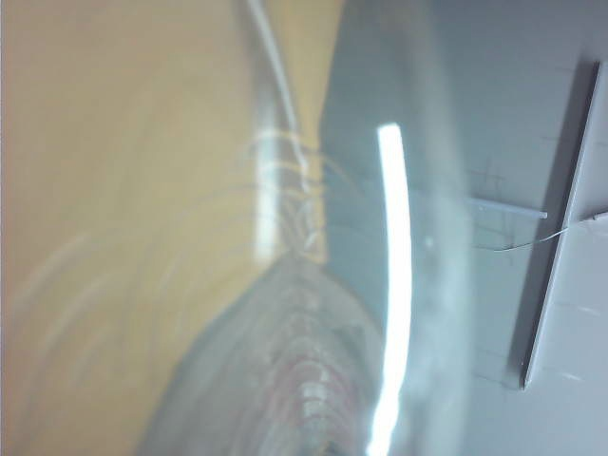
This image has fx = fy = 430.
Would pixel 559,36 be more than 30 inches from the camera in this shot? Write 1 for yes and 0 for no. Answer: 1
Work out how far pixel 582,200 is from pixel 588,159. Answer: That's roughly 13.9 centimeters.
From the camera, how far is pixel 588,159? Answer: That's 138.1 centimeters.
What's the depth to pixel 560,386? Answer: 124.3 centimeters.
